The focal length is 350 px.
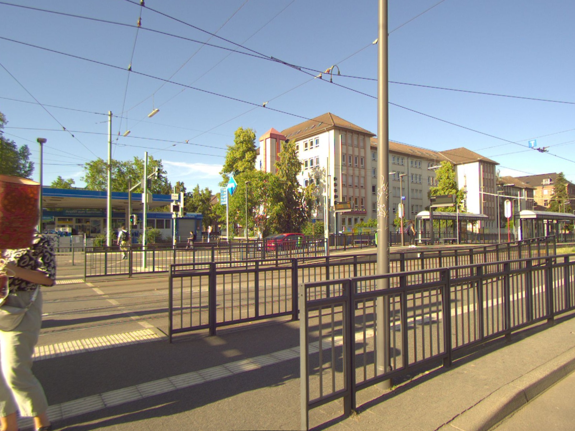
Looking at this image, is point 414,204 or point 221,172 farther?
point 414,204

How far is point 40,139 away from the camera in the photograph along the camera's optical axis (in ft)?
41.4

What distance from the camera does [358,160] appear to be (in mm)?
59133

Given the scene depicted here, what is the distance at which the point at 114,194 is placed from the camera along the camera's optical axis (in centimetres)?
3337

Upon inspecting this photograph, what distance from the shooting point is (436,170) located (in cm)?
7179

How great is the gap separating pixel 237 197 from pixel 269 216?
10378mm

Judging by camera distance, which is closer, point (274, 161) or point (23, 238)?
point (23, 238)

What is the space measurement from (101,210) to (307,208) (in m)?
29.0

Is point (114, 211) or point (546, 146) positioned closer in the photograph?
point (546, 146)

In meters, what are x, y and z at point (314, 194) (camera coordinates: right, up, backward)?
(4.52, 3.38, -59.39)

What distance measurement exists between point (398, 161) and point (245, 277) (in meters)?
71.0

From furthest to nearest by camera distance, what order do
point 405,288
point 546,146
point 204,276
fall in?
1. point 546,146
2. point 204,276
3. point 405,288

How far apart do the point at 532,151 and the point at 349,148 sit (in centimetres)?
4115

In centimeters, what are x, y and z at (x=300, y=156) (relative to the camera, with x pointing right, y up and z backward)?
(206, 902, -5646)

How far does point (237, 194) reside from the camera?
4631 centimetres

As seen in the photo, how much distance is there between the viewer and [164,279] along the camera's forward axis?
10110mm

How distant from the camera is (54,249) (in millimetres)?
2417

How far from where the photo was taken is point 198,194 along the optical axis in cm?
7675

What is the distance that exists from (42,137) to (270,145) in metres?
50.2

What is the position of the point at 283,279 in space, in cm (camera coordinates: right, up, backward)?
(-12, -177, -1024)

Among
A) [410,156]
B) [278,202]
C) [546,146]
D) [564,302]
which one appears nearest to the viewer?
[564,302]

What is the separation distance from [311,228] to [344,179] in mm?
14053

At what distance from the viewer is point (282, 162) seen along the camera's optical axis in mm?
53332
